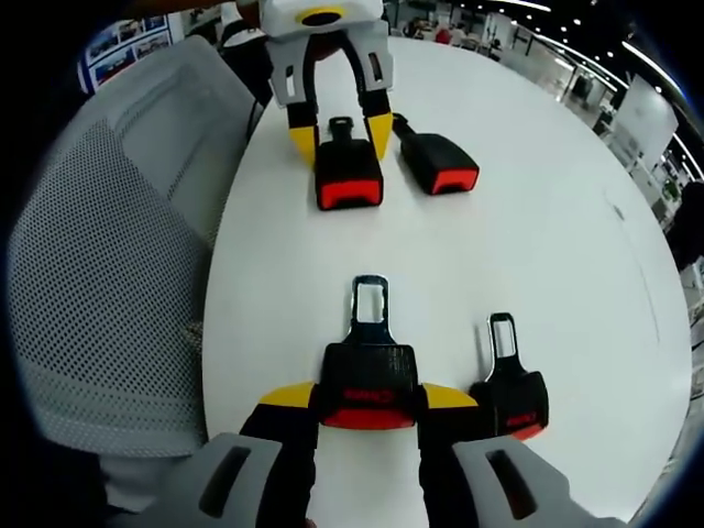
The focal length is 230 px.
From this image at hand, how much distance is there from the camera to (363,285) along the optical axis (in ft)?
0.512

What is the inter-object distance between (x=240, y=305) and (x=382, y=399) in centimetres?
11.3

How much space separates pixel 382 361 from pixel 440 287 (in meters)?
0.071

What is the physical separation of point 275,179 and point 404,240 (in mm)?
135

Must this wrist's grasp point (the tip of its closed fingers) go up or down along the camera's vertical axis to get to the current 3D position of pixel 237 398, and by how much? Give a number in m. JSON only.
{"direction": "down", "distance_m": 0.021}

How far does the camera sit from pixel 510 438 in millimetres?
49

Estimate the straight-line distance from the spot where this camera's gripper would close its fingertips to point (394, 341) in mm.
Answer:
28

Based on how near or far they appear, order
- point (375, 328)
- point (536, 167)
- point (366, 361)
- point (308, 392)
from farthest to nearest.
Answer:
point (536, 167), point (375, 328), point (366, 361), point (308, 392)

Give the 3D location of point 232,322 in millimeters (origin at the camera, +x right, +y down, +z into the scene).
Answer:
(-87, 35, 143)

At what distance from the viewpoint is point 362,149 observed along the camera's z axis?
0.594 ft

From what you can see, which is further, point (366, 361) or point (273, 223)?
point (273, 223)

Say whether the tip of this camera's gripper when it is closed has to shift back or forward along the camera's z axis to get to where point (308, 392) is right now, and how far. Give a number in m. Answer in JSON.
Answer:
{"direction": "back", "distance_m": 0.035}

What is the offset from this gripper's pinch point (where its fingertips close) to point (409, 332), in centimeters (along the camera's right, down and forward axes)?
(2.8, -2.3, 1.7)

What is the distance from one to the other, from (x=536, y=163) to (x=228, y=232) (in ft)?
1.292

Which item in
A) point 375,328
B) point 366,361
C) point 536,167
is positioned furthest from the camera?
point 536,167

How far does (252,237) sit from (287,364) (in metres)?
0.104

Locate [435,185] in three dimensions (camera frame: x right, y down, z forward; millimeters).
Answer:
(64, -72, 178)

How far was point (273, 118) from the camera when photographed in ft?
0.874

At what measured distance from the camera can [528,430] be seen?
8.4cm

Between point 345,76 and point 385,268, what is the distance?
450 millimetres

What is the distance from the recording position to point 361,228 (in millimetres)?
177

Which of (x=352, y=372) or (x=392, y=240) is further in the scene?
(x=392, y=240)

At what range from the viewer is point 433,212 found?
18.4 centimetres

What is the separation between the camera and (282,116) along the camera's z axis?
268 mm

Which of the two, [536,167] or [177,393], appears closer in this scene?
[177,393]

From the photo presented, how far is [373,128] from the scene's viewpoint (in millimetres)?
172

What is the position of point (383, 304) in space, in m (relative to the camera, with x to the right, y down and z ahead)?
(0.016, 0.021, 0.148)
